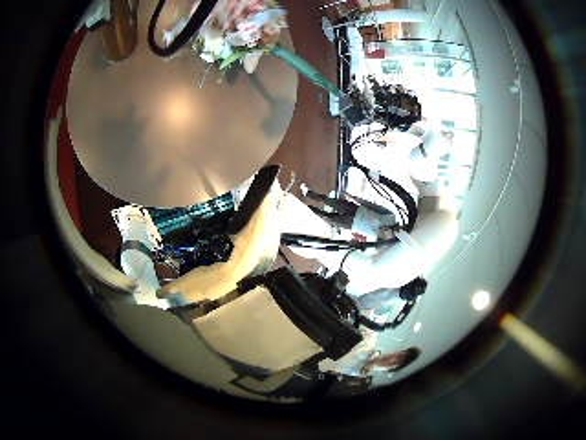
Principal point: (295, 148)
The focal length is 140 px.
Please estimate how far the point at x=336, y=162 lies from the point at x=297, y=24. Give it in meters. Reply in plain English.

My estimate is 2.92 m.

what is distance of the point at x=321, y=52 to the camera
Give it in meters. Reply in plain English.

I'd say 2.29 m.

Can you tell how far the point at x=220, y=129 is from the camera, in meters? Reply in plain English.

That's 0.39 m.

